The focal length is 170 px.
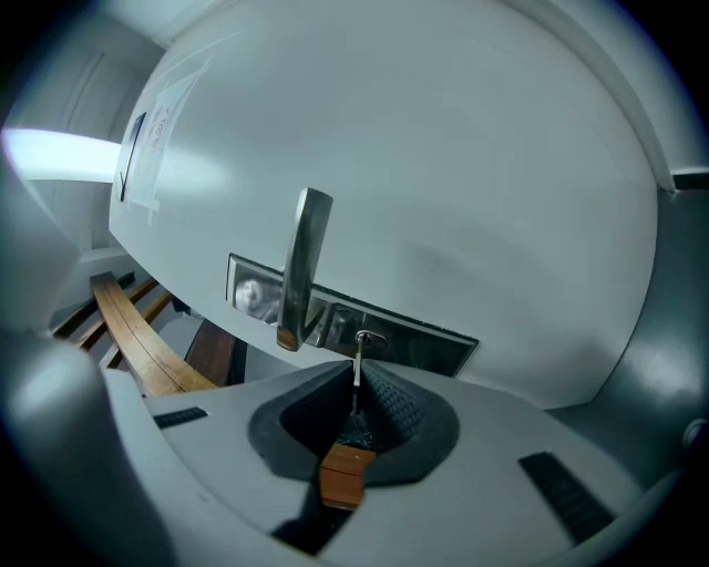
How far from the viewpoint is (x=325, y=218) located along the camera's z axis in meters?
0.117

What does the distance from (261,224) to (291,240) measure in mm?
102

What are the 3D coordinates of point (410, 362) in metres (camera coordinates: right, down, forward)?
(0.067, 0.101, 0.189)

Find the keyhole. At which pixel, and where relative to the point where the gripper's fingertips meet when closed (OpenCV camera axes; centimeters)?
(368,336), offset (2.1, 1.0, 7.9)

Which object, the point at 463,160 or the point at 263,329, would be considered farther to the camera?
the point at 263,329

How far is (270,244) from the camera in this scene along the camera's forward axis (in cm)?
17.9

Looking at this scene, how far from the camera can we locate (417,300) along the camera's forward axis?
17.4 cm

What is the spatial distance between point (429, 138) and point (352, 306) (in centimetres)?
19.1

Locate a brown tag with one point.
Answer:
(345, 473)

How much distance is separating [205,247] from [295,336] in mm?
206

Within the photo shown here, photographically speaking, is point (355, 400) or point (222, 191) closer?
point (355, 400)

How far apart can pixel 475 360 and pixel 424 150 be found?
0.258 meters

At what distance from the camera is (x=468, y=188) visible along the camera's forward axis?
0.136m

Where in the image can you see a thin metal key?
(357, 372)

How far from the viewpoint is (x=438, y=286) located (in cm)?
16.7

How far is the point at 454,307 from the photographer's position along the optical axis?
0.557ft

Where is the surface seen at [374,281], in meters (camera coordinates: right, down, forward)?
(0.020, 0.001, 0.175)

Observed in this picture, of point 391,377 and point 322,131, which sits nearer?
point 391,377

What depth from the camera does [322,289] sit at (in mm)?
180

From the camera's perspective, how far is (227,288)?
0.203 m

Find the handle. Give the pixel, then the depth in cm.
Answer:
(302,266), 11.8 cm
